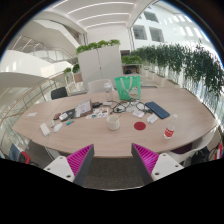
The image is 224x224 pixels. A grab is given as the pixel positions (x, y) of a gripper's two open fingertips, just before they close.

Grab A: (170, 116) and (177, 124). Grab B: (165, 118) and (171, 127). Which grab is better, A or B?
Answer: A

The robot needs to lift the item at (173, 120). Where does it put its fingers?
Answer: [[169, 116], [176, 124]]

